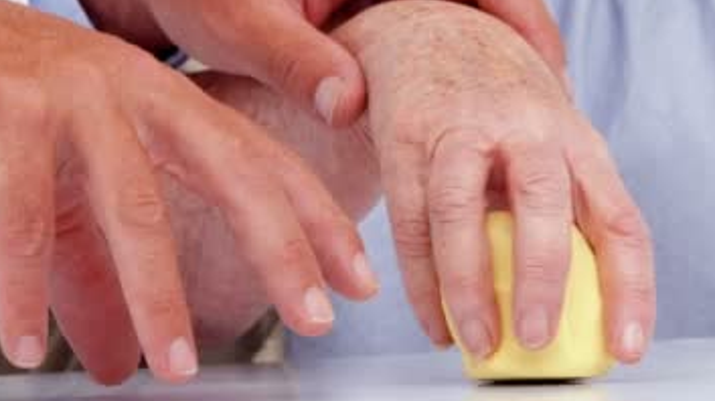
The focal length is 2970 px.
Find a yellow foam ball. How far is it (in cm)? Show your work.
Pixel: (572, 321)
Endpoints: (507, 213), (558, 379)
Apparent span = √((558 - 507)² + (379 - 213)²) = 174 px
True span ≈ 6.3 cm
Distance from the camera = focal length × true span / apparent span = 2970 × 6.3 / 174 = 107.5 cm
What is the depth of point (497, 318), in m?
1.078
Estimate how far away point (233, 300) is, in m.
1.421
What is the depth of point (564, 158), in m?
1.101
